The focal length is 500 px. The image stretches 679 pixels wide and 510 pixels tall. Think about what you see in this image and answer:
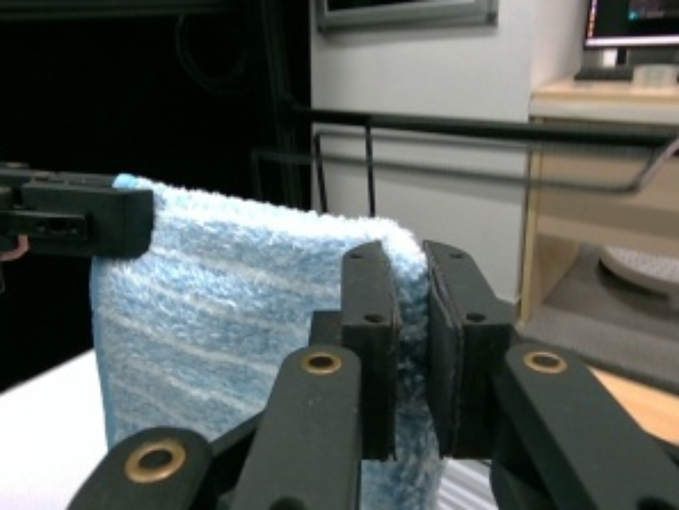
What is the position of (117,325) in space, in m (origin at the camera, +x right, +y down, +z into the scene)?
(-0.076, 0.024, 0.173)

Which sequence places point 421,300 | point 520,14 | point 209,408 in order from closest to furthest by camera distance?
point 421,300 → point 209,408 → point 520,14

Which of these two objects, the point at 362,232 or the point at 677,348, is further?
the point at 677,348

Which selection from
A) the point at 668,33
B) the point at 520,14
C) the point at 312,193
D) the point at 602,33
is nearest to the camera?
the point at 520,14

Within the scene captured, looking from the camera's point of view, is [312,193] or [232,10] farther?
[312,193]

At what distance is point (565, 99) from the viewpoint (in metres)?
1.27

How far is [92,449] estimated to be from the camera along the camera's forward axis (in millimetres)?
443

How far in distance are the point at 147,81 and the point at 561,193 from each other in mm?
1212

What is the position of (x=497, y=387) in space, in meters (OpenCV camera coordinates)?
(0.024, 0.020, 0.073)

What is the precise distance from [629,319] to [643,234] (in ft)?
1.33

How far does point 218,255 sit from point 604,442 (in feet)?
0.40

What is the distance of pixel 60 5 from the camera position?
1.12 m

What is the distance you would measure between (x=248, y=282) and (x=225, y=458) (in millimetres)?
80

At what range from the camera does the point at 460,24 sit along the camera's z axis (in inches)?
53.88

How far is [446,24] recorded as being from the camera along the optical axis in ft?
4.58

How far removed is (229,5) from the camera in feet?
4.72

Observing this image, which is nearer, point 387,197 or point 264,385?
point 264,385

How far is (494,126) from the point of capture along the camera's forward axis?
112.4cm

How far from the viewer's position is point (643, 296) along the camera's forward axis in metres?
1.69

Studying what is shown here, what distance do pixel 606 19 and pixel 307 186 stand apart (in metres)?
1.12

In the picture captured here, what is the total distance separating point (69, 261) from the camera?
1.48 meters

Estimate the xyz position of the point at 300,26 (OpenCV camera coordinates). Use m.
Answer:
(-0.119, -0.706, 1.528)

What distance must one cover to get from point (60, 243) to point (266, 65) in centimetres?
143.2
